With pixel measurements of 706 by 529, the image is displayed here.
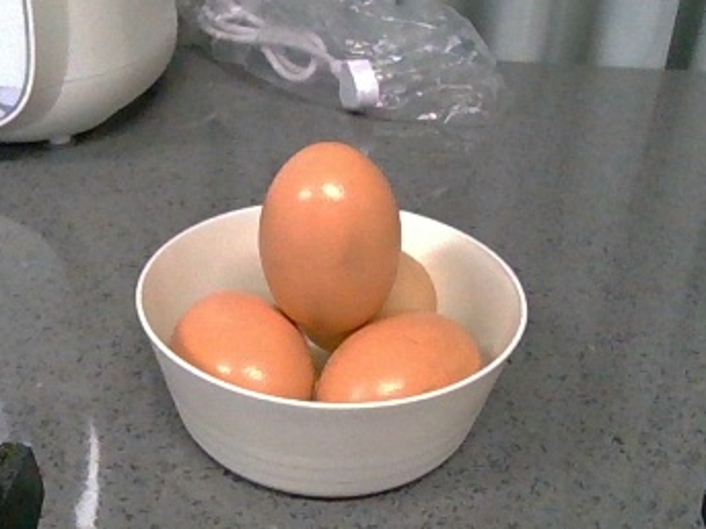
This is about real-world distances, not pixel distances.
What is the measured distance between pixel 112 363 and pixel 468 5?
491 mm

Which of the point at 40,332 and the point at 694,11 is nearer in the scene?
the point at 40,332

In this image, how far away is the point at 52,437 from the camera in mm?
253

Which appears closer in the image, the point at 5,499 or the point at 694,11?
the point at 5,499

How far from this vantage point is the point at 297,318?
252 mm

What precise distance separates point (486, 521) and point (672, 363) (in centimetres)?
11.6

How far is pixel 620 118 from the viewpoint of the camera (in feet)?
1.821

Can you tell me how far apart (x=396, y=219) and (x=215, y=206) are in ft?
0.591

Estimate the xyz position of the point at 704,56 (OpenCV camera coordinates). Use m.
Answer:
(0.282, -0.167, 0.684)

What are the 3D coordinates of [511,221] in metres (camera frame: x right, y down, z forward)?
(0.077, -0.021, 0.411)

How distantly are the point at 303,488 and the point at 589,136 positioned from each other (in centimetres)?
36.0

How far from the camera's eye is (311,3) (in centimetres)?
59.3

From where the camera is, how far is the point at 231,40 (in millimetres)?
617

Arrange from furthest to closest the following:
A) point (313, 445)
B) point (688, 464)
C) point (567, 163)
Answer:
1. point (567, 163)
2. point (688, 464)
3. point (313, 445)

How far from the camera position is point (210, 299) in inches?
10.06

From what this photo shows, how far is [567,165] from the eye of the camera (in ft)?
1.567

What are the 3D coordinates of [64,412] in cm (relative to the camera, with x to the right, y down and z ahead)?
(-9.5, 4.9, 26.4)

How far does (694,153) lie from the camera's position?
1.662ft

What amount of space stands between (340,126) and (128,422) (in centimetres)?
29.9

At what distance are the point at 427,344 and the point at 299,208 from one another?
0.053m

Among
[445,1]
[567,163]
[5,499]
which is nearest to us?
[5,499]

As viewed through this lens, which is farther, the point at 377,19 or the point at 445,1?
the point at 445,1

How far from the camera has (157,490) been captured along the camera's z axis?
23.6 cm
